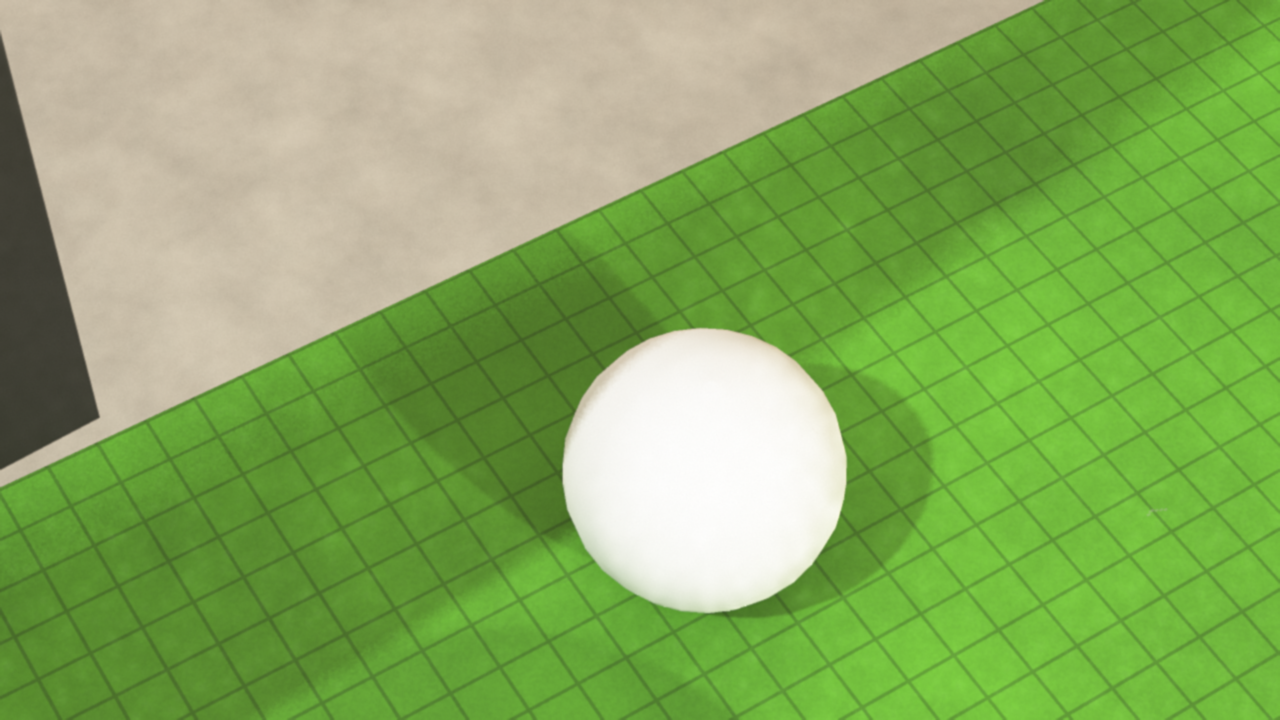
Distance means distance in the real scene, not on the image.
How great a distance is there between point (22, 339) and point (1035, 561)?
20.6cm

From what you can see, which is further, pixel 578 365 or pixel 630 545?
pixel 578 365

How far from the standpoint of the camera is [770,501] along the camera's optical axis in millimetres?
400

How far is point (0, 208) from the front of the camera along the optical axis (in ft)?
0.917

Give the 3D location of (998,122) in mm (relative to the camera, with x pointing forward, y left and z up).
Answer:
(502, -72, 48)

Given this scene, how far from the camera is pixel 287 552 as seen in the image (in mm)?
438

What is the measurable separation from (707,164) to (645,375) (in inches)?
3.81

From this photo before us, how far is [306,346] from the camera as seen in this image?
46.5 centimetres

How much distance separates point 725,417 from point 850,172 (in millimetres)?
108

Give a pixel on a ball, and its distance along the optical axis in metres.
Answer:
(704, 470), 0.397 metres

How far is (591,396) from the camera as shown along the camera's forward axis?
0.414 metres

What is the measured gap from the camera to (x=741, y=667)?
16.78 inches

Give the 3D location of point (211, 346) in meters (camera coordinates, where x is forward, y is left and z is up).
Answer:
(1.322, 0.226, 0.007)

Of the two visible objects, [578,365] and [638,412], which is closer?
[638,412]

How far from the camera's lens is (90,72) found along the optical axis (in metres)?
1.435

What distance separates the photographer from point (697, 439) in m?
0.398

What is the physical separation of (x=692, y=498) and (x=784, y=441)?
0.058 ft

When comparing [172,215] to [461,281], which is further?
[172,215]
